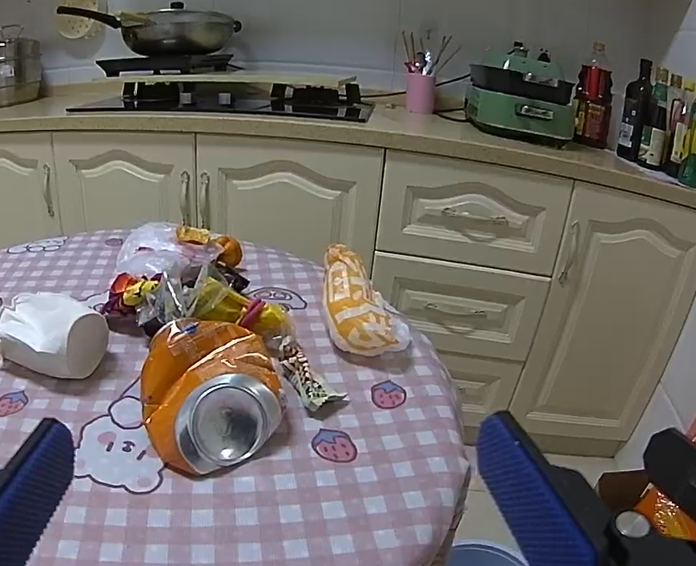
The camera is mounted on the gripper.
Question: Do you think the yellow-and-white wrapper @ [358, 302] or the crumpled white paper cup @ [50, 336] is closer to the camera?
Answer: crumpled white paper cup

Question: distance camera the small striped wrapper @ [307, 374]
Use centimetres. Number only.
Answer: 34.3

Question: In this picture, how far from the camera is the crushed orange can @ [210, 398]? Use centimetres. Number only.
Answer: 26.6

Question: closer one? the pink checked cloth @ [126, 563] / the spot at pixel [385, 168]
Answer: pink checked cloth @ [126, 563]

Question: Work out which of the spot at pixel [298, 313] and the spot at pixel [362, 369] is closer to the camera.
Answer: spot at pixel [362, 369]

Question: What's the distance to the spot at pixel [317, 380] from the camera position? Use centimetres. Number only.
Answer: 35.4

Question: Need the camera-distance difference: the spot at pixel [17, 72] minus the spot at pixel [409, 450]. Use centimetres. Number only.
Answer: 98.4

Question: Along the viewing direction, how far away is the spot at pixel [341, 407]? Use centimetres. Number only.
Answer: 33.7

